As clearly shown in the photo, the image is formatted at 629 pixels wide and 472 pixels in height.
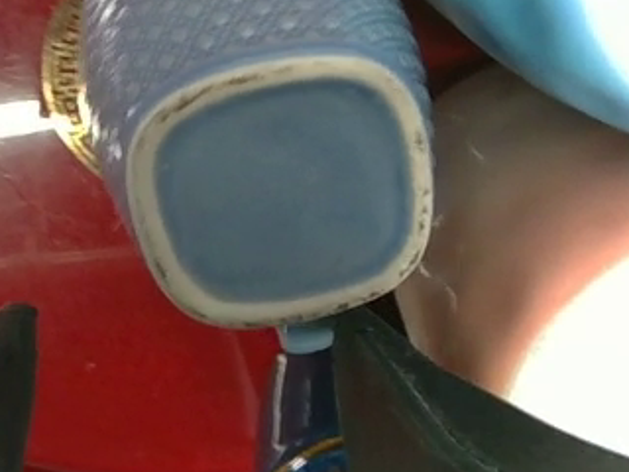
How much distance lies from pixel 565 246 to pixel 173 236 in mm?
62

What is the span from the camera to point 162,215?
0.105 metres

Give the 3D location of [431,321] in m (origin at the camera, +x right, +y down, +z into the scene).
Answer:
(0.022, 0.017, 0.156)

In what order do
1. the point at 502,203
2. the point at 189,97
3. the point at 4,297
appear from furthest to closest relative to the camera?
the point at 4,297 → the point at 502,203 → the point at 189,97

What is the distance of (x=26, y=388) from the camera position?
5.20 inches

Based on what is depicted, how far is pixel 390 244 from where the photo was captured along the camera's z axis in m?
0.111

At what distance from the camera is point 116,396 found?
0.232 m

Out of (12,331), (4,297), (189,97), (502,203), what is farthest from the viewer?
(4,297)

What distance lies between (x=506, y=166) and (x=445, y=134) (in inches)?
1.26

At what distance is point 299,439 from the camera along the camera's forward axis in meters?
0.180

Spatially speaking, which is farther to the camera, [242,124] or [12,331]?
[12,331]

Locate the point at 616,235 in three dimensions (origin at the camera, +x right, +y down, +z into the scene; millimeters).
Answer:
(45, 0, 123)

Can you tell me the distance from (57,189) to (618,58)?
5.48 inches

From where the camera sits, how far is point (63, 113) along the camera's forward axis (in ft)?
0.606

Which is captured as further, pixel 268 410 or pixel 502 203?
pixel 268 410

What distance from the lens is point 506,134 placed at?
0.161m

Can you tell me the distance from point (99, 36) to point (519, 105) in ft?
0.295

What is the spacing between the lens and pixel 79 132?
0.617ft

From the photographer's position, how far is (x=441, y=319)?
15.1 centimetres

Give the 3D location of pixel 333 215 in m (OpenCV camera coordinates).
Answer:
(0.002, -0.003, 0.108)

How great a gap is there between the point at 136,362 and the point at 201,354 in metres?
0.020

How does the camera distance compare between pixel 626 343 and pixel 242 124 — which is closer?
pixel 242 124

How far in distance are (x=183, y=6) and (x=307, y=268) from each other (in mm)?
41
